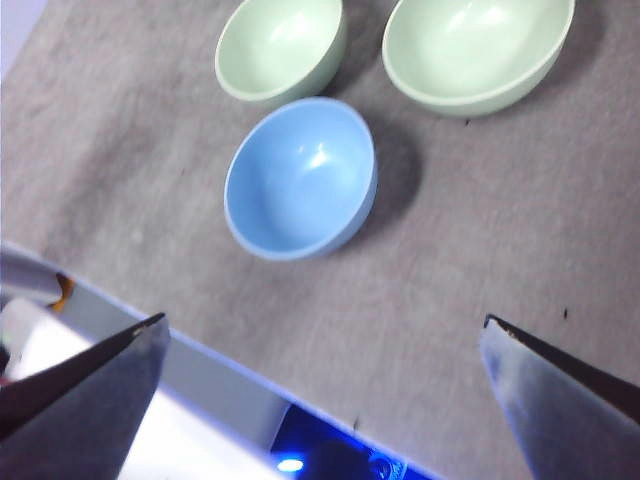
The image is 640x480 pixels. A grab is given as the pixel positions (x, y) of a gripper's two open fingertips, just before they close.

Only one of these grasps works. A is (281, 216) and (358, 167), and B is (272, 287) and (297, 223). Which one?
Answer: B

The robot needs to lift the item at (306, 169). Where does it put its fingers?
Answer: [[251, 260], [308, 195]]

